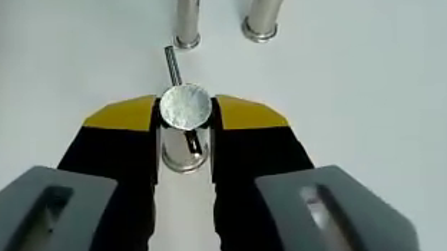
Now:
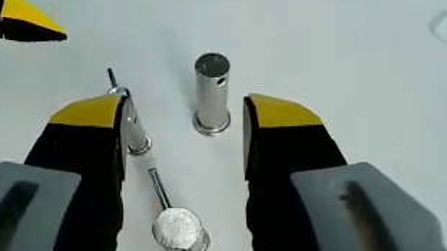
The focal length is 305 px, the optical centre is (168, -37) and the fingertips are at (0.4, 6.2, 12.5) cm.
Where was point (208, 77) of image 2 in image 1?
out of view
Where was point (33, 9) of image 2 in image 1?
out of view
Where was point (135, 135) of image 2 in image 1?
[188, 25]
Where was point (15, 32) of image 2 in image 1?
out of view
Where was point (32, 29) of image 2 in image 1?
out of view
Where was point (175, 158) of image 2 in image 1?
[219, 60]
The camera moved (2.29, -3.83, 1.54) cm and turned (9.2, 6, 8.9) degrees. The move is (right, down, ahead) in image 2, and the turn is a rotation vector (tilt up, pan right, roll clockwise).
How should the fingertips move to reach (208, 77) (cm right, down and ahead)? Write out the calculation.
Same point in image 1: out of view, so can't triangulate
Depth by eye ≈ 15.7 cm
Right of the camera ≈ 2.1 cm
Down from the camera ≈ 6.2 cm
Offset = (right, down, depth) − fingertips = (2.1, 6.2, 15.7) − (0.4, 6.2, 12.5) = (1.7, 0.0, 3.2) cm
Between the fingers? no
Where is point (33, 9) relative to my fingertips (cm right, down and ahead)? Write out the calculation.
Same point in image 1: out of view, so can't triangulate
Depth by eye ≈ 18.6 cm
Right of the camera ≈ -8.9 cm
Down from the camera ≈ 3.0 cm
Offset = (right, down, depth) − fingertips = (-8.9, 3.0, 18.6) − (0.4, 6.2, 12.5) = (-9.3, -3.2, 6.1) cm
Between the fingers? no
